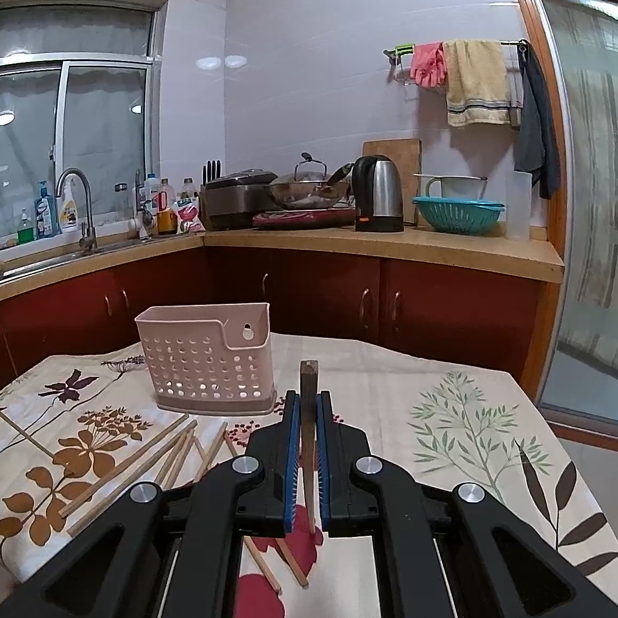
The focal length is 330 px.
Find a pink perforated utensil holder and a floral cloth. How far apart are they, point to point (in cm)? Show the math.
Pink perforated utensil holder: at (209, 355), depth: about 41.1 cm
Floral cloth: at (453, 424), depth: about 39.4 cm
Offset in the image plane: about 33.9 cm
Depth offset = 41.1 - 39.4 = 1.7 cm
Total distance = sqrt(offset in the image plane^2 + depth offset^2) = sqrt(33.9^2 + 1.7^2) = 33.9 cm
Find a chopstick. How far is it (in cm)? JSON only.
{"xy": [132, 458], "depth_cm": 34.6}
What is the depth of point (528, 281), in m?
0.55
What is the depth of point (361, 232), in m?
0.88
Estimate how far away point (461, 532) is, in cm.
5.6
